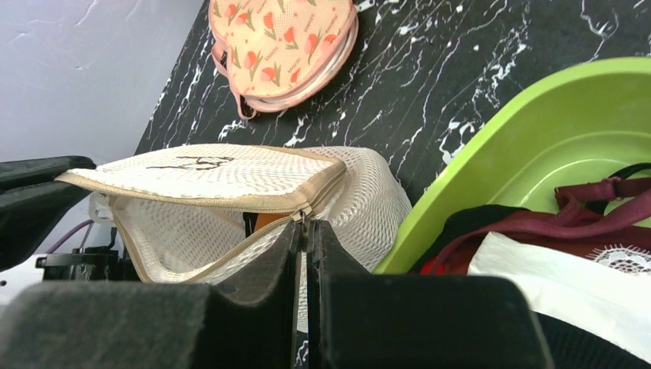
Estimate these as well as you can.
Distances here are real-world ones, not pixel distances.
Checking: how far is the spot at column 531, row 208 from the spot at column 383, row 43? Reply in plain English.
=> The real-world distance between the spot at column 531, row 208 and the spot at column 383, row 43 is approximately 22.6 cm.
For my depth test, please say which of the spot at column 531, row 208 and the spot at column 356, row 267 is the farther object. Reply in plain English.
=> Of the spot at column 531, row 208 and the spot at column 356, row 267, the one with the larger depth is the spot at column 531, row 208.
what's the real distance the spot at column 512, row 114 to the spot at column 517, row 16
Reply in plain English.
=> Between the spot at column 512, row 114 and the spot at column 517, row 16, the distance is 14.5 cm.
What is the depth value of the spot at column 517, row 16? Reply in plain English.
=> The image puts the spot at column 517, row 16 at a depth of 28.3 cm.
